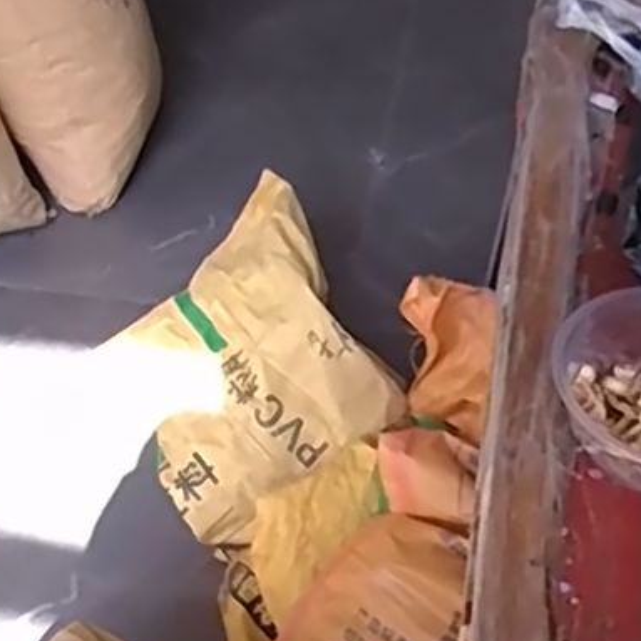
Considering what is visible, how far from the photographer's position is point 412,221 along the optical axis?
175.0 cm

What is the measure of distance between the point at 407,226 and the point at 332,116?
373 mm

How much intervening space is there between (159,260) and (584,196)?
113.2 centimetres

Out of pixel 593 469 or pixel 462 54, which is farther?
pixel 462 54

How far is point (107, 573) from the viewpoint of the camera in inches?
48.54

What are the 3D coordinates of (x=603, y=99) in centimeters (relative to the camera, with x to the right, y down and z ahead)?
(22.7, -17.6, 81.8)

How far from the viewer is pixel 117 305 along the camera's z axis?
1714 millimetres

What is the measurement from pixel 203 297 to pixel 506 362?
0.89m

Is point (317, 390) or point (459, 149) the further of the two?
point (459, 149)

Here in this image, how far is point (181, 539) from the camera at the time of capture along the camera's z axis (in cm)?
125.0

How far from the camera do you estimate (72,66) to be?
5.454 feet

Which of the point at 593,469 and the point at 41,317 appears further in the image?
the point at 41,317

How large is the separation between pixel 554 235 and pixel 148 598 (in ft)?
2.64

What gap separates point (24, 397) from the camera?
1.47 m

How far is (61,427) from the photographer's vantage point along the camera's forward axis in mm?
1426

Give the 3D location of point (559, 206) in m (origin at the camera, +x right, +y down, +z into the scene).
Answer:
(0.172, -0.080, 0.718)

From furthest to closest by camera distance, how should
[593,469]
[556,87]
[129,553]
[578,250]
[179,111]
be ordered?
[179,111] > [129,553] > [556,87] > [578,250] > [593,469]

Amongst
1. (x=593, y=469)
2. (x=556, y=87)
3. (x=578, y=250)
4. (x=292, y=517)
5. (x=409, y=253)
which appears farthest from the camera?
(x=409, y=253)

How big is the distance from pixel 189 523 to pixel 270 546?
157 millimetres

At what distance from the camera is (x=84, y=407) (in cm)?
144.2

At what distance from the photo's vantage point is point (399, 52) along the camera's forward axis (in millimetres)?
2100

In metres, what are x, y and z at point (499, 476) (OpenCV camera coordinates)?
(0.103, 0.091, 0.548)

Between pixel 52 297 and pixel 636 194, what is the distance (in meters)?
1.31
